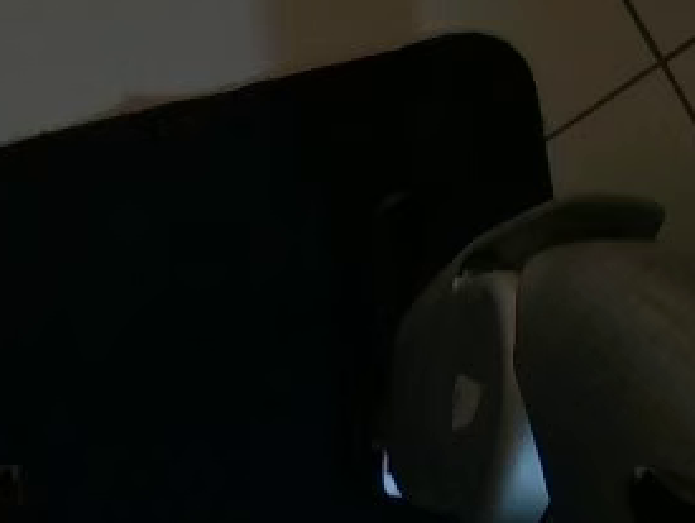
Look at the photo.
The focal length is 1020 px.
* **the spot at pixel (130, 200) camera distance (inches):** 22.4
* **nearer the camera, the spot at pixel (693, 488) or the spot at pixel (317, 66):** spot at pixel (693, 488)
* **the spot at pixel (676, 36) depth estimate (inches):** 24.6
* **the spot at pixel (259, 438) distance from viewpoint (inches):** 22.5
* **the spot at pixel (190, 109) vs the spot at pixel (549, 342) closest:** spot at pixel (549, 342)
